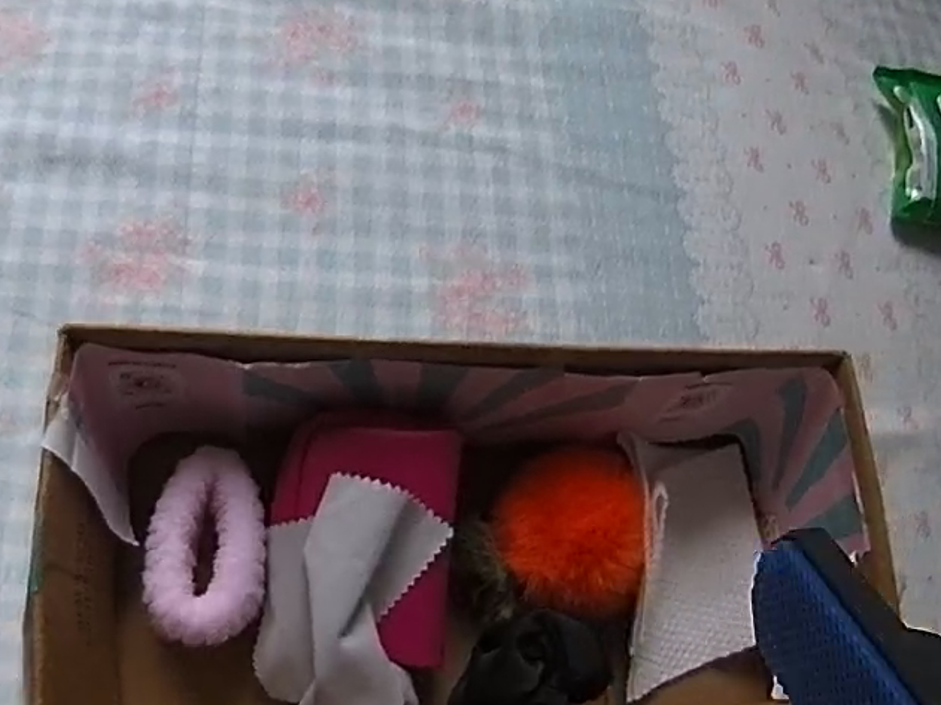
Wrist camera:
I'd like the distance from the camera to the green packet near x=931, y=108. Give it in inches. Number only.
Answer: 19.9
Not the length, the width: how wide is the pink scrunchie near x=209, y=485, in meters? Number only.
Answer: 0.046
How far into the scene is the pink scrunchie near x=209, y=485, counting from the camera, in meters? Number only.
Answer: 0.351
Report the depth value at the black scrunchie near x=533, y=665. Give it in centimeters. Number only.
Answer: 33.5
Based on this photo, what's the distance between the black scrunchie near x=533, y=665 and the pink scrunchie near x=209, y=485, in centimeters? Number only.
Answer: 14.7
